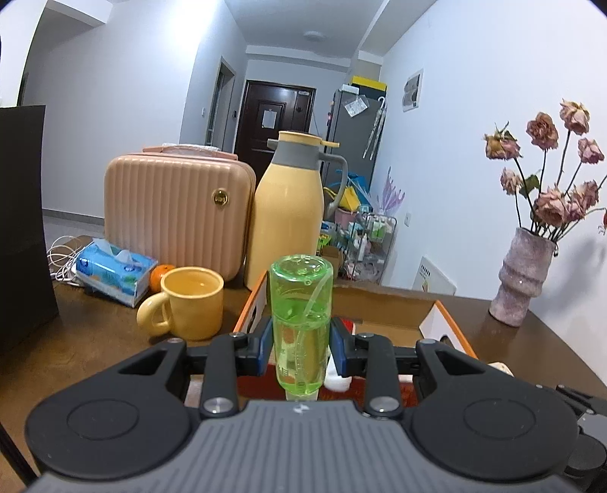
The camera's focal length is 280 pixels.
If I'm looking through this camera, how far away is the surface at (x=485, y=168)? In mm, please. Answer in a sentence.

The surface at (x=485, y=168) is at a depth of 1052 mm.

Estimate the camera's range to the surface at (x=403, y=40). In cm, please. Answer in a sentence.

Measured from the camera, the surface at (x=403, y=40) is 220.4 cm away.

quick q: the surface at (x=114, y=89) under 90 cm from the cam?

No

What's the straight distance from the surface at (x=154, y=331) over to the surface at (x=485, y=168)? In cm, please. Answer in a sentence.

A string stretched from the surface at (x=154, y=331) to the surface at (x=485, y=168) would measure 134.7 cm.

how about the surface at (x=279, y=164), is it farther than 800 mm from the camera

No

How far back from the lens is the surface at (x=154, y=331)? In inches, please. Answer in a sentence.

The depth of the surface at (x=154, y=331) is 13.7 in.

